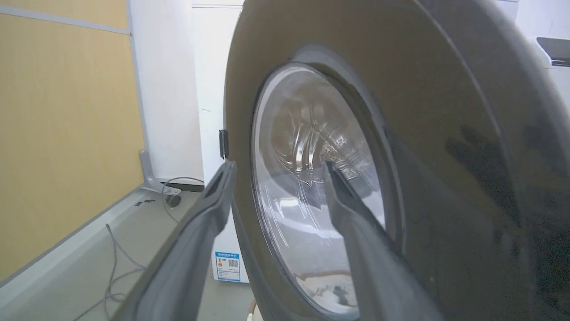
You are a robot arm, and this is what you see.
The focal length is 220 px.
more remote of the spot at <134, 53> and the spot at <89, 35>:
spot at <134, 53>
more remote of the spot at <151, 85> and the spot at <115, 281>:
spot at <151, 85>
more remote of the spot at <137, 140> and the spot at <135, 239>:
spot at <137, 140>
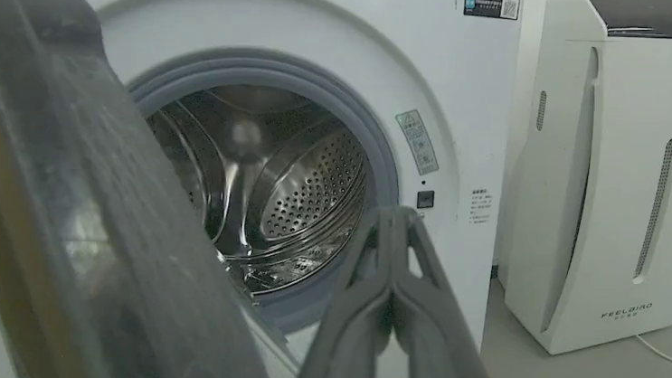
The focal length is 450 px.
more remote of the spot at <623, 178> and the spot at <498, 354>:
spot at <498, 354>
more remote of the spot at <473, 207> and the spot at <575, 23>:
spot at <575, 23>
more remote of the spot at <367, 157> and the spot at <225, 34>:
spot at <367, 157>
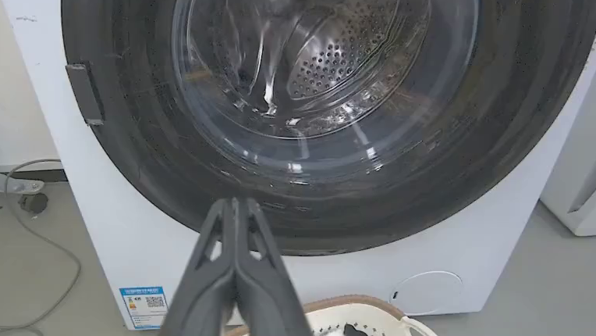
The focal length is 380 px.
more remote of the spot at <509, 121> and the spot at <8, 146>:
spot at <8, 146>
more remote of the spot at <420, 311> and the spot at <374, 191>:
spot at <420, 311>
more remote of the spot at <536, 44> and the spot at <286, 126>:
spot at <286, 126>
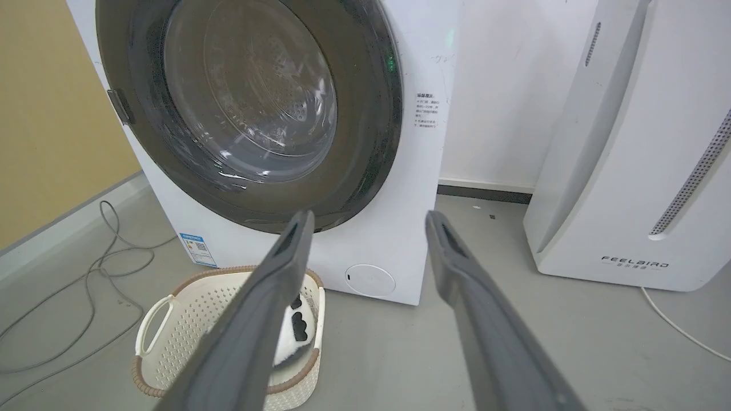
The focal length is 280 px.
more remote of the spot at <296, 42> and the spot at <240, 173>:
spot at <240, 173>
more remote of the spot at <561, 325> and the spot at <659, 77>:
spot at <561, 325>
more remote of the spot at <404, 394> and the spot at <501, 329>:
spot at <404, 394>
